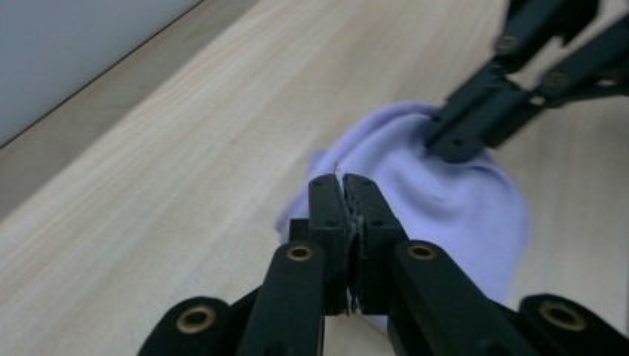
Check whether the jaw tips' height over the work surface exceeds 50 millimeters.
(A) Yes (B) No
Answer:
(B)
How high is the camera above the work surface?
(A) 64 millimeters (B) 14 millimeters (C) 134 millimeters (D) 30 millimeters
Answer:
(C)
